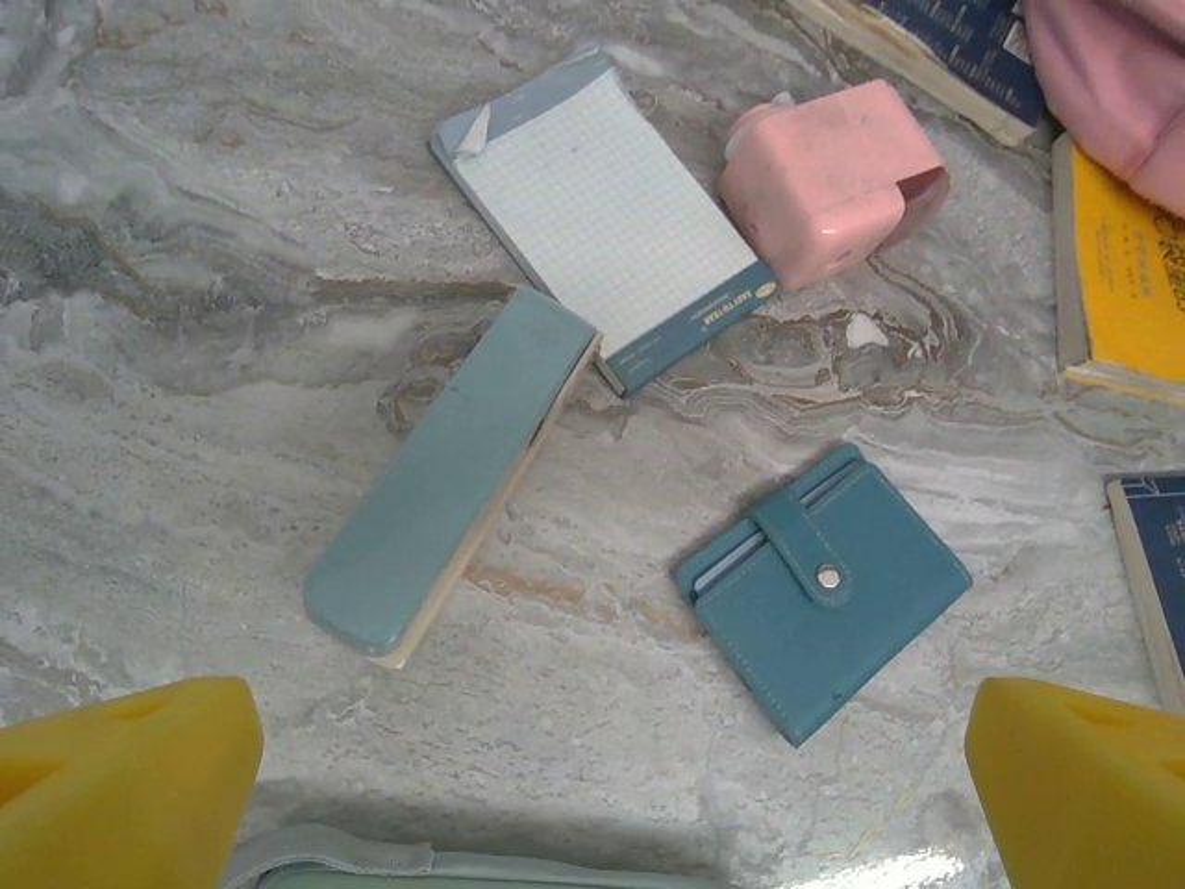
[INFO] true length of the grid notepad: 14.7 cm
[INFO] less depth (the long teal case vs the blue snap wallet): the long teal case
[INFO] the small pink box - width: 8.8 cm
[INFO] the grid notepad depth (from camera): 32.4 cm
